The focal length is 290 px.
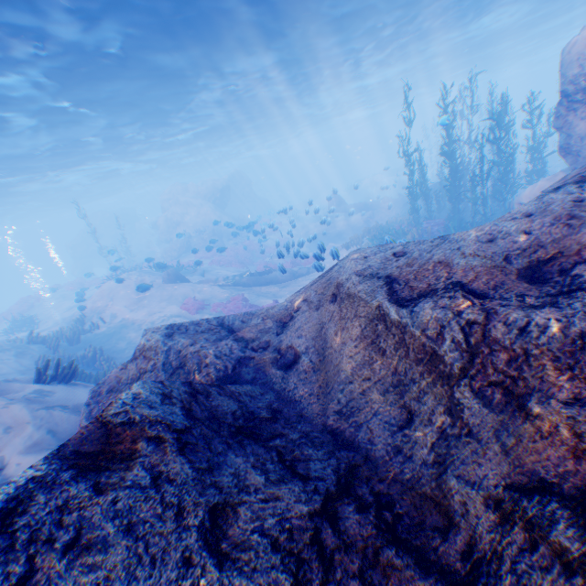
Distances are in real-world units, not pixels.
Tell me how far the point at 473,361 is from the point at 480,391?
0.29 m

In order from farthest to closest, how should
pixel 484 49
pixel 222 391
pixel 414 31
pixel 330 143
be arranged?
pixel 330 143 → pixel 484 49 → pixel 414 31 → pixel 222 391

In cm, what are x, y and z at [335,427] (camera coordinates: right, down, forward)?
(51, 160, 349)

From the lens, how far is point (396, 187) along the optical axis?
143ft

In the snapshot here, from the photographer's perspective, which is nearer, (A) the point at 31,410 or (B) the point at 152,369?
(B) the point at 152,369

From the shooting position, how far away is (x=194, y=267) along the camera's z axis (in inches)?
987

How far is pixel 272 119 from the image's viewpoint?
107 ft

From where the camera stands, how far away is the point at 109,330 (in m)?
16.2

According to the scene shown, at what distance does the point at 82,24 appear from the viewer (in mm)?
10289

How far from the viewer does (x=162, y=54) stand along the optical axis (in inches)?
535

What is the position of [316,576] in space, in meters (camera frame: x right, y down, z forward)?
(0.17, 2.10, 2.17)

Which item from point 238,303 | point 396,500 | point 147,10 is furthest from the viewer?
point 238,303

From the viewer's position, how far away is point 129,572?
2.06m

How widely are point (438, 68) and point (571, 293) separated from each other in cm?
4055

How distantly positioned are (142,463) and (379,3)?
2117 cm

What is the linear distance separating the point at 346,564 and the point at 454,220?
17.0 metres

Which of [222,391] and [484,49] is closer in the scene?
[222,391]

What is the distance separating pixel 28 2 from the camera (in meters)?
8.78

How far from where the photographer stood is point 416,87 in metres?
39.0

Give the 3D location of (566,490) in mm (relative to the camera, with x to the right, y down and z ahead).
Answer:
(1939, 1399, 2078)

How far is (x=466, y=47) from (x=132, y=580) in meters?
39.6

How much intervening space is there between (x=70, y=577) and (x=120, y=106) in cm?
2239

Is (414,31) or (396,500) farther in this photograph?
(414,31)
